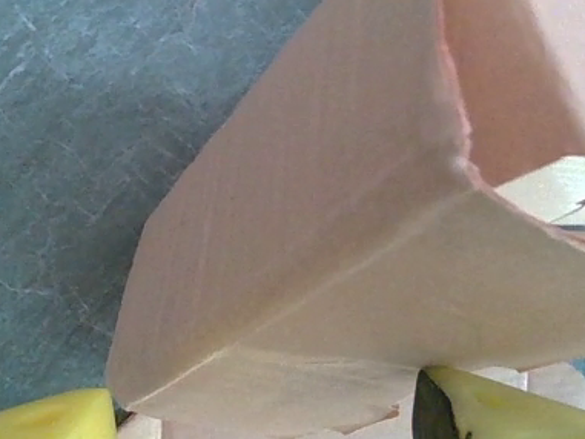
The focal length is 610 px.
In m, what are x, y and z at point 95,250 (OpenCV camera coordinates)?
(-0.045, 0.007, 0.135)

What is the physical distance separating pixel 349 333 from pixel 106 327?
0.253 ft

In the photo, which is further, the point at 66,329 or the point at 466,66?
the point at 66,329

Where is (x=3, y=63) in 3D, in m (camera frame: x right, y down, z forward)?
(-0.060, -0.032, 0.120)

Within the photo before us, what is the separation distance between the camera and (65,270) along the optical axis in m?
0.131

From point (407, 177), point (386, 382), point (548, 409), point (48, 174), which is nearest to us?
point (407, 177)

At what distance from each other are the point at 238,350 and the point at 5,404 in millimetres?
71

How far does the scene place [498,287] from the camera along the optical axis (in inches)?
2.79

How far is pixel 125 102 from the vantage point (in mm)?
137

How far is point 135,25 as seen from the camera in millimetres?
137

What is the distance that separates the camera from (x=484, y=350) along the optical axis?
0.297ft

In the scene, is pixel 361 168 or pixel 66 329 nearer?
pixel 361 168

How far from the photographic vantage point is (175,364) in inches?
3.65

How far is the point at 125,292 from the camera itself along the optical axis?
13.2 cm

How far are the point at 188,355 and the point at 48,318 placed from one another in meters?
0.055

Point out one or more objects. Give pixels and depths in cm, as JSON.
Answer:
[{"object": "box", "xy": [355, 191], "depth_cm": 6.2}]

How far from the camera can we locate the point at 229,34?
0.153 meters

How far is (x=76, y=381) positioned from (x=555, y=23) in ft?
0.390
